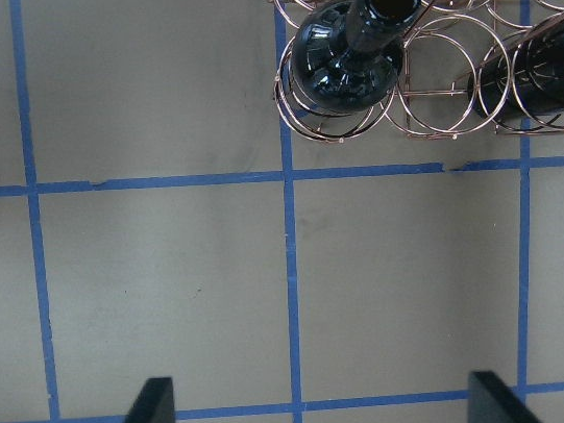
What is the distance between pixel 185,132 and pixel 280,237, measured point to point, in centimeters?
13.7 cm.
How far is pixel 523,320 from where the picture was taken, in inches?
19.6 in.
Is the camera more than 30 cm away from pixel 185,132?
Yes.
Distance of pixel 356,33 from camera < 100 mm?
No.
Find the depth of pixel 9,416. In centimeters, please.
48.8 cm.
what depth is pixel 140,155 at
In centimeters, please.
46.1 cm.
